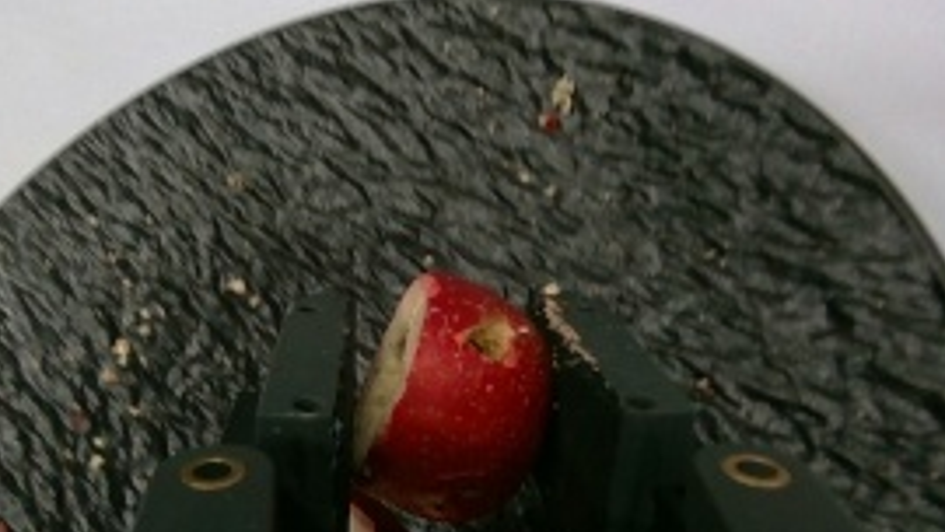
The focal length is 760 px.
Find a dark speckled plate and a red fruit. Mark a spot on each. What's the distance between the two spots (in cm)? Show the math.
Dark speckled plate: at (348, 155), depth ≈ 16.9 cm
Red fruit: at (456, 400), depth ≈ 8.2 cm
Gap across the image ≈ 4.6 cm
Depth gap = 16.9 − 8.2 = 8.7 cm
Straight-line distance = √(gap across the image² + depth gap²) = √(4.6² + 8.7²) = 9.8 cm
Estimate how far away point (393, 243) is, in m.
0.154
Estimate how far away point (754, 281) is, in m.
0.115
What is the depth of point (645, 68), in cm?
14.1
